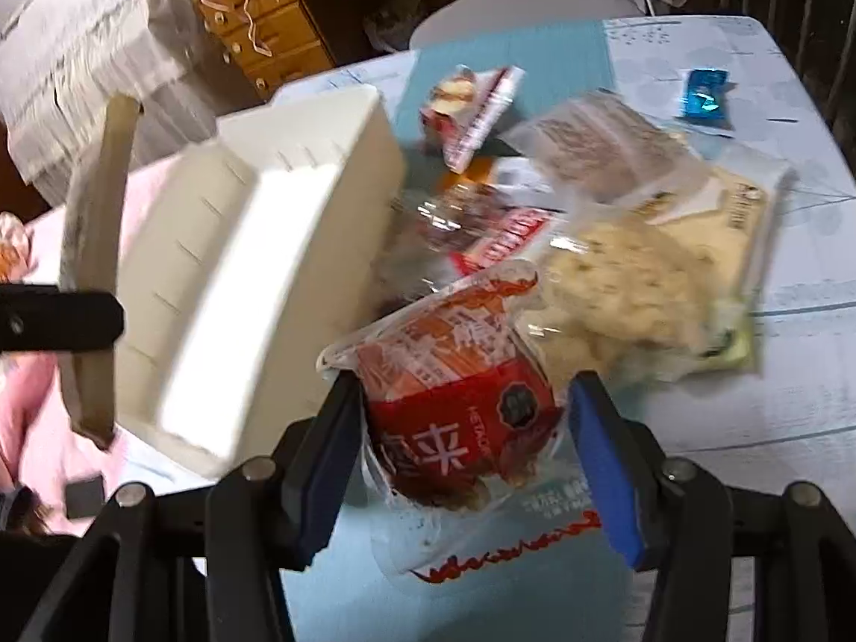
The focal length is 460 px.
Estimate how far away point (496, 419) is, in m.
0.101
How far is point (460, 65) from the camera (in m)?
0.488
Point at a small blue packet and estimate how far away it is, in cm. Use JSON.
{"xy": [704, 93], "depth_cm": 33.7}
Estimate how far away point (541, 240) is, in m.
0.284
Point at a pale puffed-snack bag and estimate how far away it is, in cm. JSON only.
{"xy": [629, 285], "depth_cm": 23.0}
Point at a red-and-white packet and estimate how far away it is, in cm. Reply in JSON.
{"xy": [473, 113], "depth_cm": 34.1}
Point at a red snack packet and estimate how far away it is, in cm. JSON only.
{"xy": [457, 404], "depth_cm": 10.1}
